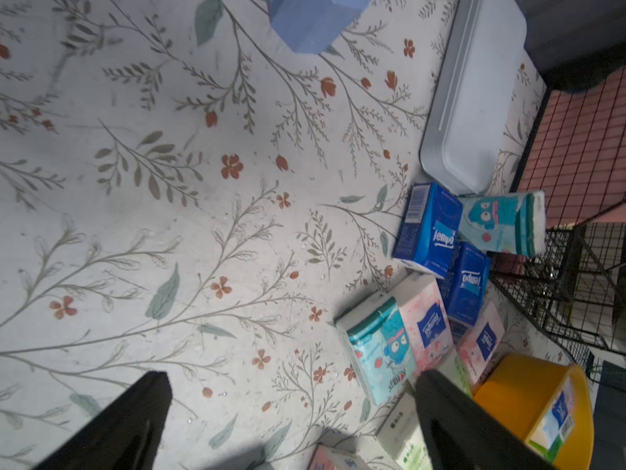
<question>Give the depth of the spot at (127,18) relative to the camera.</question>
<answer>14.3 cm</answer>
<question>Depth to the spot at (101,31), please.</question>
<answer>13.6 cm</answer>
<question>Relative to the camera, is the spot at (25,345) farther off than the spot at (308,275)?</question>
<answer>No</answer>
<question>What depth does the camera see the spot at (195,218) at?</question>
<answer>16.8 cm</answer>
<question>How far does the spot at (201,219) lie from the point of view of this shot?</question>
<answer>17.0 cm</answer>
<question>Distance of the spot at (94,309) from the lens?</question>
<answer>14.0 cm</answer>
